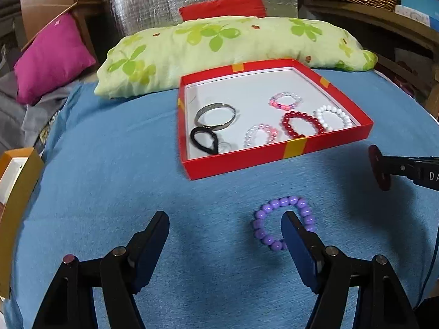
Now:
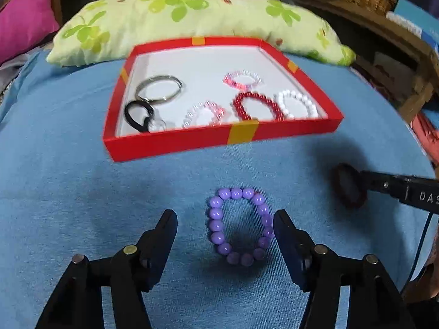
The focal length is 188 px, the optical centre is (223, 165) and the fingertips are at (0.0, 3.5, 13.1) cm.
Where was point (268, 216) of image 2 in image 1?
[310, 217]
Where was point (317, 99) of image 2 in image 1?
[349, 110]
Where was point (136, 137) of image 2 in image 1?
[210, 158]
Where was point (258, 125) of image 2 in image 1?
[306, 140]
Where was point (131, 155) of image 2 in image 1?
[205, 173]
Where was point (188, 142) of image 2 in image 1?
[251, 159]
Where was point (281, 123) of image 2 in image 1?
[323, 136]
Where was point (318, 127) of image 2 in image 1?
[353, 135]
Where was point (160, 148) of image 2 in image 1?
[229, 166]
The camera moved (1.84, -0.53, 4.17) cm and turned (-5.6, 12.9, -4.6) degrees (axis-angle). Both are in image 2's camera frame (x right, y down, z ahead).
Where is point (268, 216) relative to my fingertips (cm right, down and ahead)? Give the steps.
In image 1: (310, 217)
Lens distortion: too large to triangulate
Estimated depth ≈ 14.1 cm
Right of the camera ≈ 3.5 cm
Down from the camera ≈ 4.1 cm
From the fingertips = (right, down, depth) − fingertips = (3.5, 4.1, 14.1) − (0.0, 3.5, 13.1) = (3.5, 0.6, 1.0) cm
Between the fingers? maybe
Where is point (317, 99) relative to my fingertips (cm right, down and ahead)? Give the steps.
In image 1: (349, 110)
Lens distortion: too large to triangulate
Estimated depth ≈ 23.5 cm
Right of the camera ≈ 13.5 cm
Down from the camera ≈ -9.5 cm
From the fingertips = (right, down, depth) − fingertips = (13.5, -9.5, 23.5) − (0.0, 3.5, 13.1) = (13.5, -13.0, 10.4) cm
Between the fingers? no
